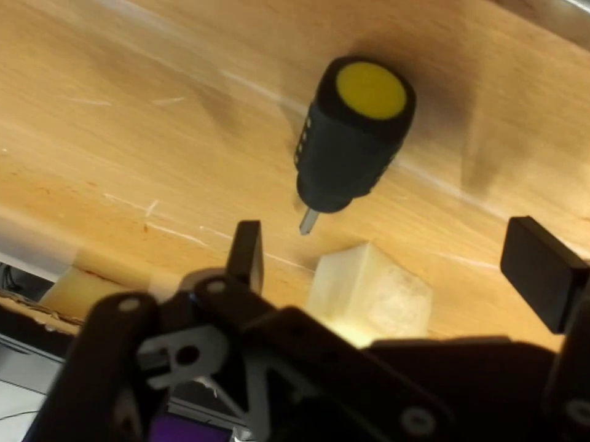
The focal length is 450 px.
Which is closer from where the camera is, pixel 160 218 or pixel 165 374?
pixel 165 374

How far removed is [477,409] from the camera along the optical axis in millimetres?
77

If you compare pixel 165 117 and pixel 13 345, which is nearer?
pixel 165 117

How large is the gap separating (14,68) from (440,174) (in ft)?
0.666

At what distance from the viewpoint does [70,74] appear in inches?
8.32

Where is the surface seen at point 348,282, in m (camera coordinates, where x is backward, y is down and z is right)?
(-0.231, 0.032, 0.028)

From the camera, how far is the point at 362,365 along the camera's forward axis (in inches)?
3.08

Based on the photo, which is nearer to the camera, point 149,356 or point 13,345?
point 149,356

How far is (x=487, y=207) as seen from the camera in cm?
18.7

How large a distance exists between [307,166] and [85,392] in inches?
4.09

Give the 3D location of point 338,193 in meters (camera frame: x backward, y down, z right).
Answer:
(-0.167, -0.010, 0.016)

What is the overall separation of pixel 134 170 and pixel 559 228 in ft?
0.712

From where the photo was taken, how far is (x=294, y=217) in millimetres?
241

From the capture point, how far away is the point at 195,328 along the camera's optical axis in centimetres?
10.4

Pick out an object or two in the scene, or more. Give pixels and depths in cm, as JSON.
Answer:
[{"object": "screwdriver", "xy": [352, 135], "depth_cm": 13.9}]

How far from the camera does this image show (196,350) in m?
0.107

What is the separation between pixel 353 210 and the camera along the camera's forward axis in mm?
220

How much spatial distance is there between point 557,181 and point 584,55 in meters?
0.052
